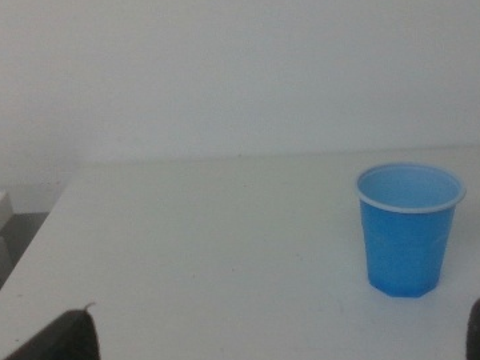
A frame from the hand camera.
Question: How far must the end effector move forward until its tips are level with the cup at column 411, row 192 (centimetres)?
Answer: 29.4 cm

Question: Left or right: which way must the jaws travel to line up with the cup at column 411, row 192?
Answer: Right

